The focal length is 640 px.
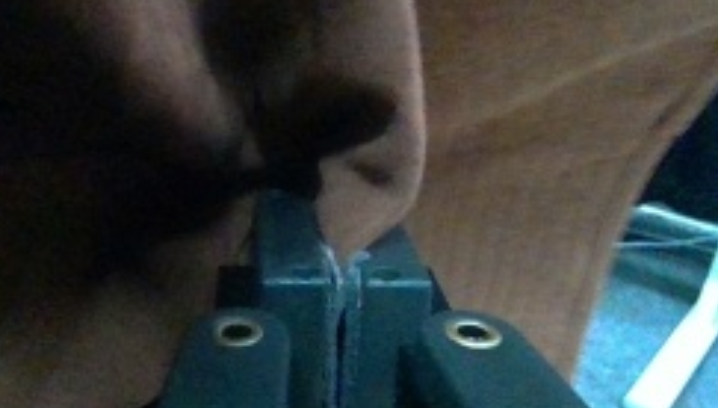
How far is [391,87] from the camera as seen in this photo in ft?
0.31

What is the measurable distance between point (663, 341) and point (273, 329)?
1709 millimetres

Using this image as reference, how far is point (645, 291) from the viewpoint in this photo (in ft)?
5.76

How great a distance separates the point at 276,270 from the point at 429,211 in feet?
0.23

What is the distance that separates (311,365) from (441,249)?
7.3 centimetres

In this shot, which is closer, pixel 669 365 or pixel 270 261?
pixel 270 261

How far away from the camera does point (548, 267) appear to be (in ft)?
0.54

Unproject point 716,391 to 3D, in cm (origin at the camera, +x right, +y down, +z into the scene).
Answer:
(73.7, 39.4, 147.9)

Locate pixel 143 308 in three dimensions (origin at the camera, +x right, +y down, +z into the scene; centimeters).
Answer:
(-4.0, 2.0, 11.6)

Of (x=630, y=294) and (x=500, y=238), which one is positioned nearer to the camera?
(x=500, y=238)

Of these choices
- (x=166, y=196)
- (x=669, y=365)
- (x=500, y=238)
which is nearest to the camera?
(x=166, y=196)

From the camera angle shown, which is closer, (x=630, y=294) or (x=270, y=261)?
(x=270, y=261)

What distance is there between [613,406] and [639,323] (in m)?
0.29

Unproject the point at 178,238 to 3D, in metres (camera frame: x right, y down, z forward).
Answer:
(-0.034, 0.006, 0.118)

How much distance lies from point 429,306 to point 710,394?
1.60 meters

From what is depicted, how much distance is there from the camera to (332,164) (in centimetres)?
10.7

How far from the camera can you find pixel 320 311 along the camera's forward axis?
8.4 centimetres

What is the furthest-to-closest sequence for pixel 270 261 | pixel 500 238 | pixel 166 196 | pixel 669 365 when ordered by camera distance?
pixel 669 365 > pixel 500 238 > pixel 166 196 > pixel 270 261

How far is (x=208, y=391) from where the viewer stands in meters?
0.07

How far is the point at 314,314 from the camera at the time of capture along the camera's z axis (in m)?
0.08

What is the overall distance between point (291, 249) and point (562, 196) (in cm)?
8.3

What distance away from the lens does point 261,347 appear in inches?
2.84

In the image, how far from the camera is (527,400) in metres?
0.07
